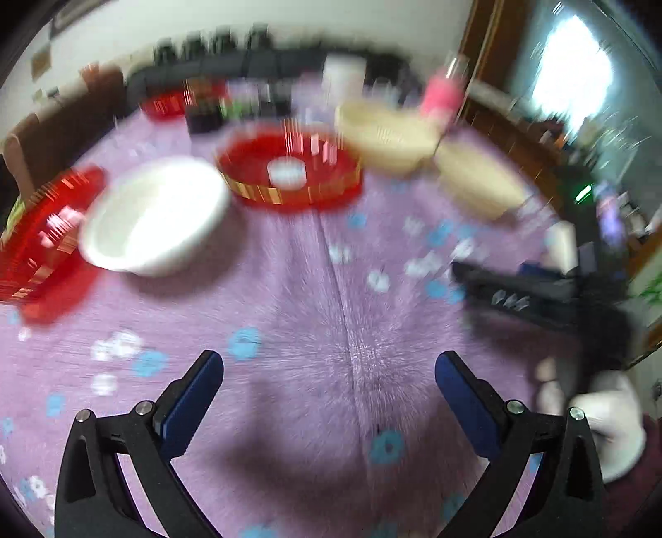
Relative to the camera, point (501, 104) is deeper than the white bowl seen at (155, 215) by 24.5 inches.
From the lens, the desk seen at (290, 323) is about 6.7 inches away.
The distance between the lens and point (405, 206) is 10.5 inches.
Between the desk seen at (290, 323) and the white bowl seen at (155, 215), the distance is 6.9 inches.
